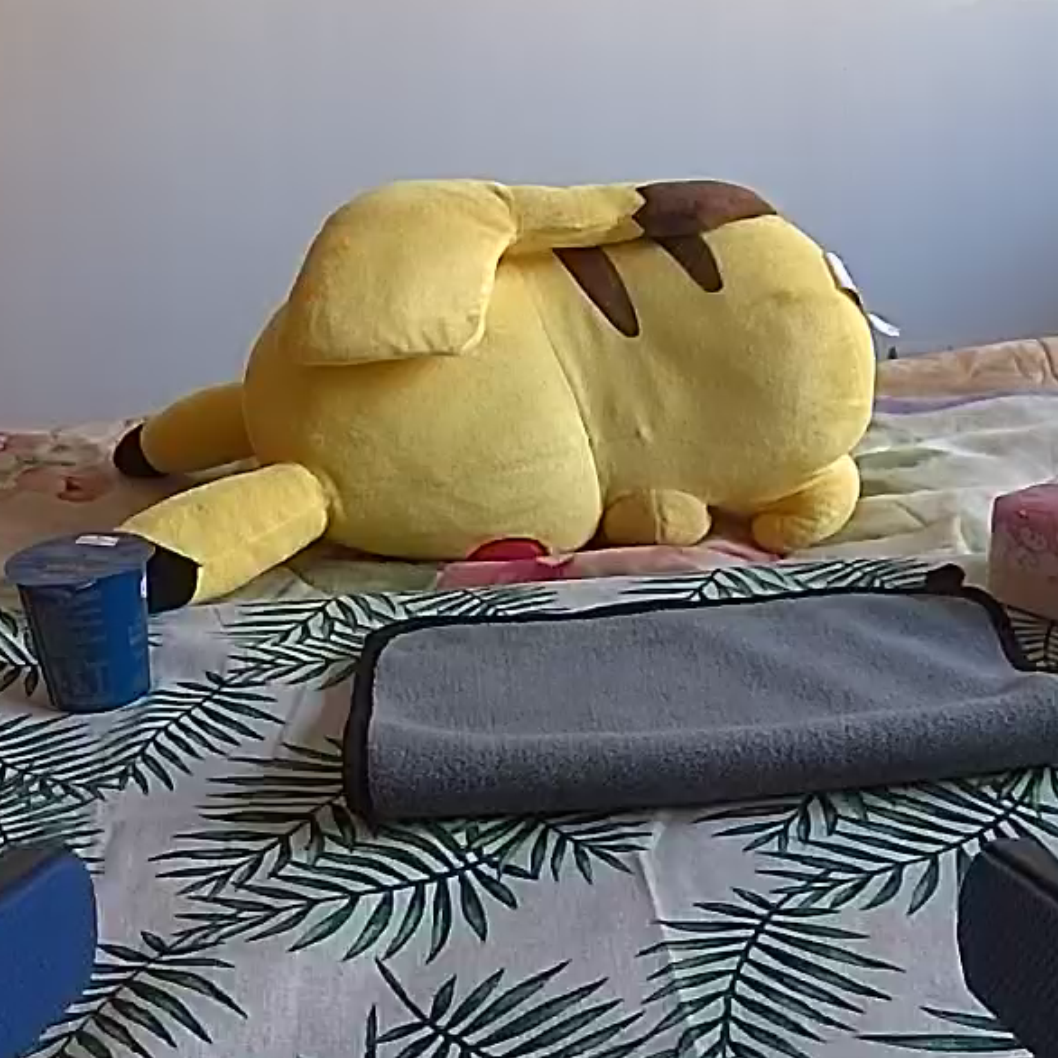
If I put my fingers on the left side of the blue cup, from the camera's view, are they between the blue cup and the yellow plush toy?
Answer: no
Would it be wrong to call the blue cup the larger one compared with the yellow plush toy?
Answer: yes
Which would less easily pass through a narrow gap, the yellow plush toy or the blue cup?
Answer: the yellow plush toy
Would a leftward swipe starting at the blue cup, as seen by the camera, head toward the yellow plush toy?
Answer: no
